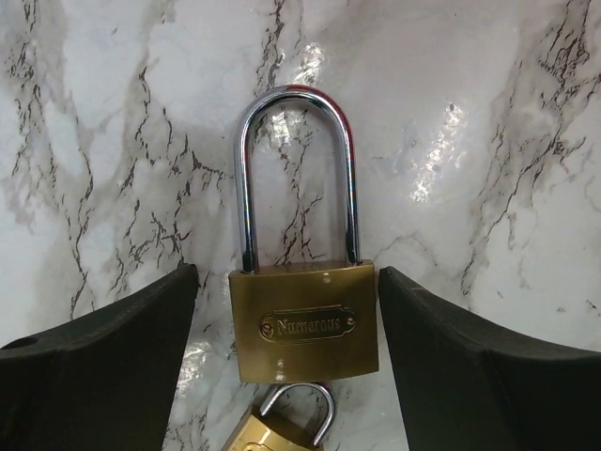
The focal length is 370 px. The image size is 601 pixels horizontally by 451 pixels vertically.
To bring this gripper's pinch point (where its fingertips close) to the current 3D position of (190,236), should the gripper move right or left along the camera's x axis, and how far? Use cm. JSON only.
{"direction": "left", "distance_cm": 4.0}

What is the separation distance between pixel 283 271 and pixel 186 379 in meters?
0.067

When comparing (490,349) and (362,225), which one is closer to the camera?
(490,349)

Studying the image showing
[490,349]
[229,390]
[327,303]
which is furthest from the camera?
[229,390]

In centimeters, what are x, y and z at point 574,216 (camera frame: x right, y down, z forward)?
(11.6, -0.6, 15.6)

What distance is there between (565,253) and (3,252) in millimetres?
237

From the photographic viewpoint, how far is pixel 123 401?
0.294 ft

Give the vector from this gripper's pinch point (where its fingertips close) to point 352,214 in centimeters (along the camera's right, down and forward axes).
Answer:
(2.7, -2.5, 0.1)

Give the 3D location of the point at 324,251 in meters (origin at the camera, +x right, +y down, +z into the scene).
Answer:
(0.009, 0.009, 0.154)

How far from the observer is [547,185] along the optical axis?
0.154 meters

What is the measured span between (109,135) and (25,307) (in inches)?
3.17

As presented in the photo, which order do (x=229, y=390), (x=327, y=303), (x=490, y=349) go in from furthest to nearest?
(x=229, y=390)
(x=327, y=303)
(x=490, y=349)

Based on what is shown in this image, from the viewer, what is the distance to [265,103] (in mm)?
143

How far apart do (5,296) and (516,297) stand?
21.8 centimetres

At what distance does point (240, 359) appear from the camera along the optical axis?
14.4cm

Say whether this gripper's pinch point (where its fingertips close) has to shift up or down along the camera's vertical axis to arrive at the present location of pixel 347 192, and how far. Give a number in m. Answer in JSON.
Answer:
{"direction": "up", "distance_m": 0.034}

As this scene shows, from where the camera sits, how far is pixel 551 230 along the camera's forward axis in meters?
0.156

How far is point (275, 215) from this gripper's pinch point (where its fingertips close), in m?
0.025

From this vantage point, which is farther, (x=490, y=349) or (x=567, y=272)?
(x=567, y=272)

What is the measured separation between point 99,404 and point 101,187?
9.5cm

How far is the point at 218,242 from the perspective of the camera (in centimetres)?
15.2

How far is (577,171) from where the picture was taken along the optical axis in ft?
0.504

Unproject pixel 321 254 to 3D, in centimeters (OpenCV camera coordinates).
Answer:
(0.8, 1.0, 15.4)

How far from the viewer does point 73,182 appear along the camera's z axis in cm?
14.7

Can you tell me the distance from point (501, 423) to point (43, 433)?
8.1 cm

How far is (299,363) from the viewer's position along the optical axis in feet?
0.463
